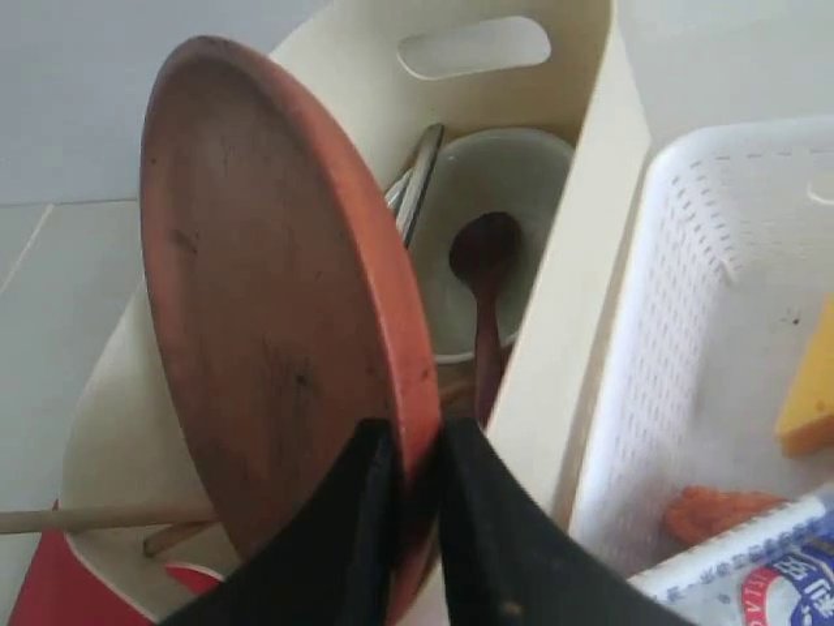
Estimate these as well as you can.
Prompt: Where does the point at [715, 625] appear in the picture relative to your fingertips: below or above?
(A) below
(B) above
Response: (A) below

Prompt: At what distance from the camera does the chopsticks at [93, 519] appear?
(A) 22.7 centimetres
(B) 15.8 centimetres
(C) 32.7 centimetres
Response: (A) 22.7 centimetres

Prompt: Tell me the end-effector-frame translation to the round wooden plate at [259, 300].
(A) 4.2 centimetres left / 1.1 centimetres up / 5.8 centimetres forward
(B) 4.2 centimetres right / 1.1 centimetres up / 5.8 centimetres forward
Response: (A) 4.2 centimetres left / 1.1 centimetres up / 5.8 centimetres forward

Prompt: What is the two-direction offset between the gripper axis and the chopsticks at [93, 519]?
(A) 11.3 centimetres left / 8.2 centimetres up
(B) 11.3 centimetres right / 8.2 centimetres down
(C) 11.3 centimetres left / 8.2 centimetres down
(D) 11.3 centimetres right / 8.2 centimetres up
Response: (C) 11.3 centimetres left / 8.2 centimetres down

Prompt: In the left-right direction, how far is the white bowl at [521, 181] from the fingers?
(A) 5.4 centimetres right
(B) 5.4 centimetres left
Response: (A) 5.4 centimetres right

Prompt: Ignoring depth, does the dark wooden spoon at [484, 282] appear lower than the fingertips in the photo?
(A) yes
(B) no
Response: (B) no

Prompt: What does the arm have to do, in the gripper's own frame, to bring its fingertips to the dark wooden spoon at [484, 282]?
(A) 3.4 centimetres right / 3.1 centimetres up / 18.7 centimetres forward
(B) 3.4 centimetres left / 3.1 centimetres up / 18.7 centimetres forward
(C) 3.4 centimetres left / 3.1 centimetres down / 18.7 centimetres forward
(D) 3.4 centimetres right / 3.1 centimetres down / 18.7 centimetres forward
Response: (D) 3.4 centimetres right / 3.1 centimetres down / 18.7 centimetres forward

